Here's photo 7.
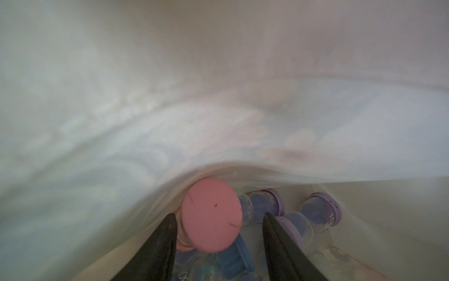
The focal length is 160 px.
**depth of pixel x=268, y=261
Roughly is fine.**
8 centimetres

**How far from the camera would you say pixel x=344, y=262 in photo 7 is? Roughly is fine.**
20 centimetres

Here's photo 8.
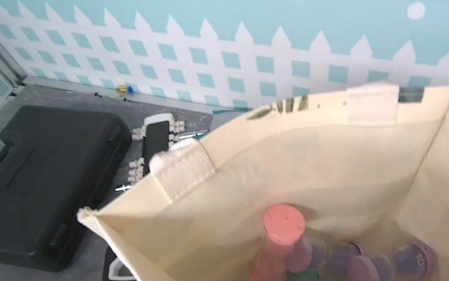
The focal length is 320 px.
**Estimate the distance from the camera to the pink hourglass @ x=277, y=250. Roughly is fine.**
32 centimetres

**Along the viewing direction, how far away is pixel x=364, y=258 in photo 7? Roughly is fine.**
18 centimetres

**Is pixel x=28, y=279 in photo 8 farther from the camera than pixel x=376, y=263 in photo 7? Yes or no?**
Yes

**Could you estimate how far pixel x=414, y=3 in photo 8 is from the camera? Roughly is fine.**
36 centimetres

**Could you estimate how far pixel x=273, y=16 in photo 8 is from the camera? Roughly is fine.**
46 centimetres

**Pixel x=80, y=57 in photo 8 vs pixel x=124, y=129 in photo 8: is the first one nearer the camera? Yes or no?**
No

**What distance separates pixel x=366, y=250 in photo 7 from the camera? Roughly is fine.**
18 centimetres

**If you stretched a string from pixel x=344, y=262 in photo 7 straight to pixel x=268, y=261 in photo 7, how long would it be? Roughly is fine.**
19 centimetres

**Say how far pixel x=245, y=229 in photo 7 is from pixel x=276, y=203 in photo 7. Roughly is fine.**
5 centimetres

